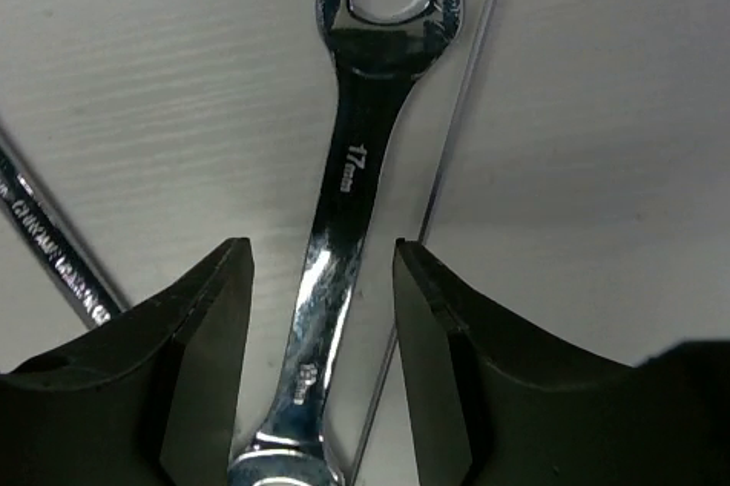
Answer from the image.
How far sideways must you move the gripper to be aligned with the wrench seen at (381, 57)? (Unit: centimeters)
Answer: 1.4 centimeters to the right
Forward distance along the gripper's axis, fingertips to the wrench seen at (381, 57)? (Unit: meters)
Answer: 0.032 meters
